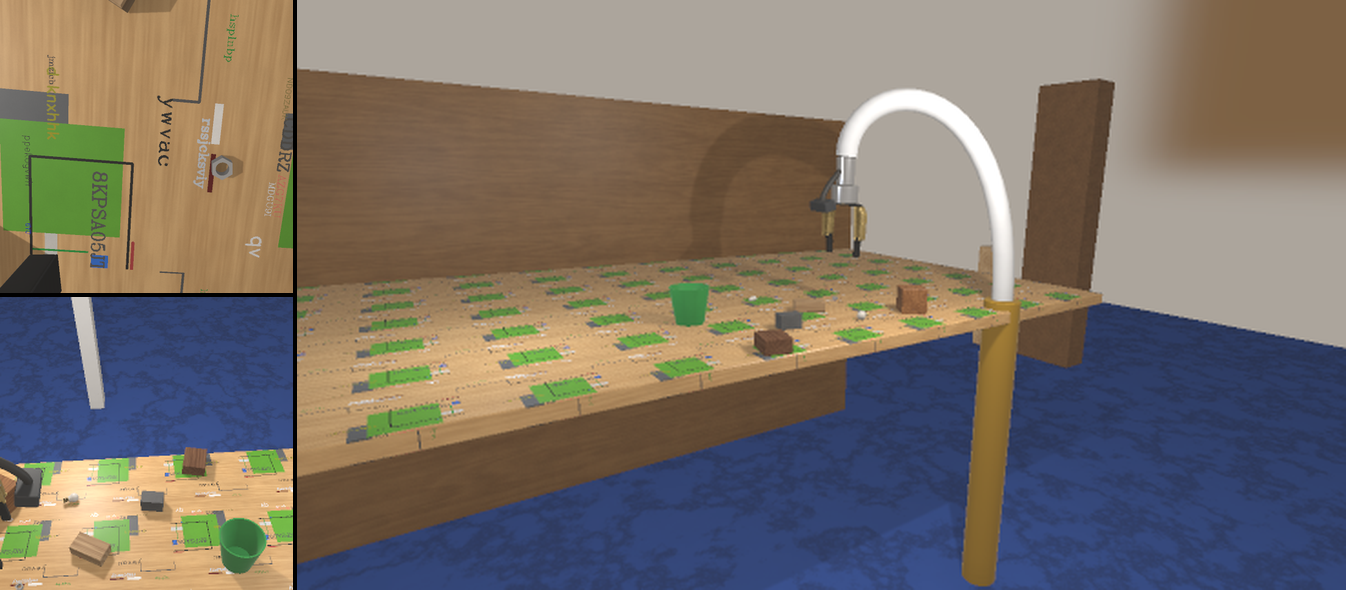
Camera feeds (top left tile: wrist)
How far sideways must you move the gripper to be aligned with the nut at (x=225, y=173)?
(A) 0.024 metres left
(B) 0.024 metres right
B
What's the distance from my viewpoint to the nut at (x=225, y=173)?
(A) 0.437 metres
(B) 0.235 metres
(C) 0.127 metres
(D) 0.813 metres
B
